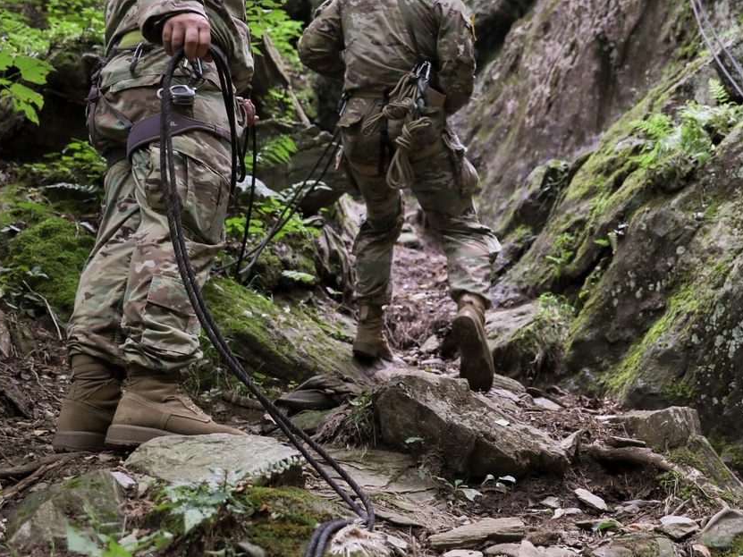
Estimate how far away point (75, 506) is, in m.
2.49
